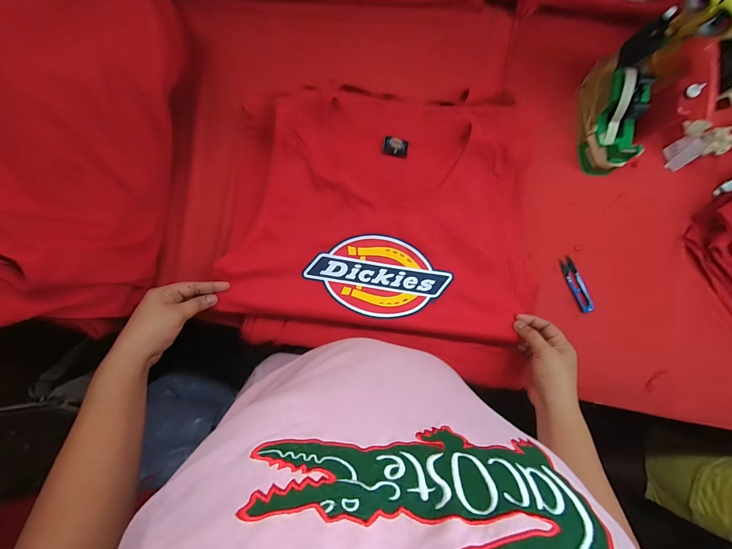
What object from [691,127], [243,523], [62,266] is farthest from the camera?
[691,127]

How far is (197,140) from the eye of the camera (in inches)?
21.74

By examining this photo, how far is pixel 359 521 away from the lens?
6.35 inches

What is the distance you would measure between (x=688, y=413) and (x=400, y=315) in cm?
53.2

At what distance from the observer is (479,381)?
0.52 metres

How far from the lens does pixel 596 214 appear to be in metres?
0.56

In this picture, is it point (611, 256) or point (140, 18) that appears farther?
point (611, 256)

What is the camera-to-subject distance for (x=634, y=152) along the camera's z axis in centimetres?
49.8

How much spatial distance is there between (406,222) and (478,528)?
426mm

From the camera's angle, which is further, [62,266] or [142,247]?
[142,247]

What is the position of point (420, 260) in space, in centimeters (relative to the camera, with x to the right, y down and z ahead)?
(9.0, -2.3, 53.0)

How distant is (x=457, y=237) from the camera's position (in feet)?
1.73

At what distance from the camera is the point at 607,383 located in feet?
1.82

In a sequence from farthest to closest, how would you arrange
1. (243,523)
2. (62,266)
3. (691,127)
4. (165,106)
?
1. (691,127)
2. (165,106)
3. (62,266)
4. (243,523)

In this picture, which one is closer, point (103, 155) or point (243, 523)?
point (243, 523)

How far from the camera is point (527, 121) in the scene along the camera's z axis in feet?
1.74

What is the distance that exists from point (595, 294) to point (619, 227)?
122 mm

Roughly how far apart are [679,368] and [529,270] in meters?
0.32

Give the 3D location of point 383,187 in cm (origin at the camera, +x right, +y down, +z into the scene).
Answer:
(2.8, -14.2, 52.4)

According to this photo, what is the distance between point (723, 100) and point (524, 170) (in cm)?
32.2

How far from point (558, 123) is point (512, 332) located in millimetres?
373

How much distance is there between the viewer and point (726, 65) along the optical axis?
1.594 ft

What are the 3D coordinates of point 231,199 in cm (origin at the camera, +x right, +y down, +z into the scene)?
(-23.4, -13.2, 55.7)
